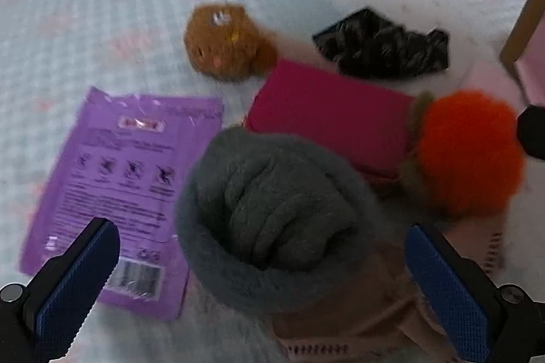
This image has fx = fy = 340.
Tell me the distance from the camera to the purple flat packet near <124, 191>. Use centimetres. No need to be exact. About 21 cm.
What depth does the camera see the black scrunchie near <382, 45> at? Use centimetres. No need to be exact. About 24 cm.
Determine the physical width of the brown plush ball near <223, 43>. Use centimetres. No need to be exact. About 8 cm.
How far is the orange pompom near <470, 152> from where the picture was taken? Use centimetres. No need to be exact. About 15 cm.
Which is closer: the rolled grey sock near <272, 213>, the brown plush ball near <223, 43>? The rolled grey sock.
